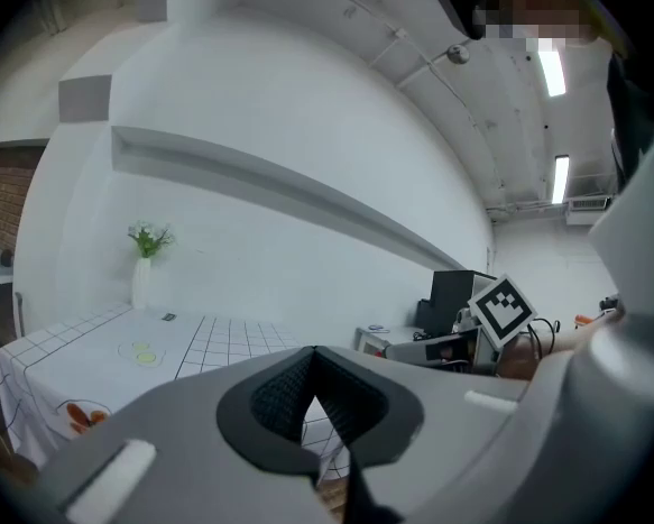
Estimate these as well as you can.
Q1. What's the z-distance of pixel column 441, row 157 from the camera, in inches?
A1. 63.6 inches

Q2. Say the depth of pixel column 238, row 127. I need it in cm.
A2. 54.5 centimetres

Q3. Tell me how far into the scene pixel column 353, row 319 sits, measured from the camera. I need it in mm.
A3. 1064 millimetres

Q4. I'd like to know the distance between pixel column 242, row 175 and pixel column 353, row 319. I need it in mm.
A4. 1037 millimetres

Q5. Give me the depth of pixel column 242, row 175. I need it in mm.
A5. 700 millimetres

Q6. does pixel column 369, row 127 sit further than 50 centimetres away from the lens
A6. Yes

